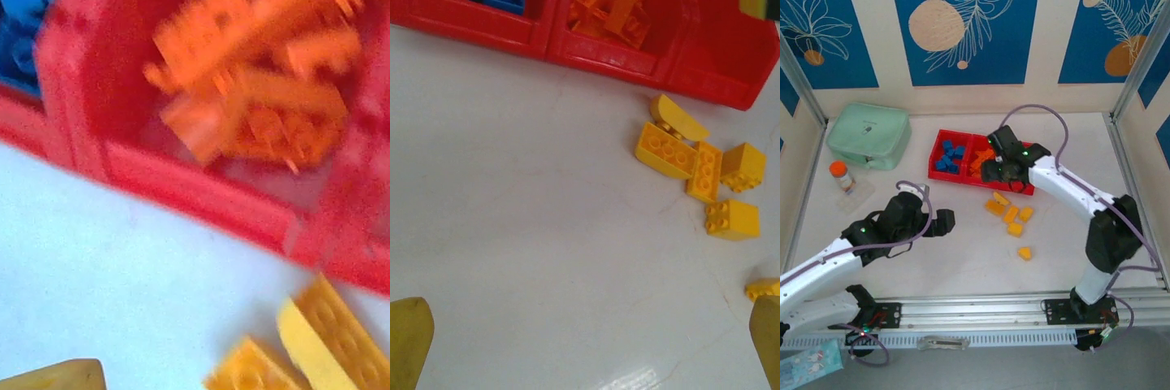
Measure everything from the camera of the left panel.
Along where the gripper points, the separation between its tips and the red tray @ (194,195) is 0.12 m.
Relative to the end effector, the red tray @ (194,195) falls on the left.
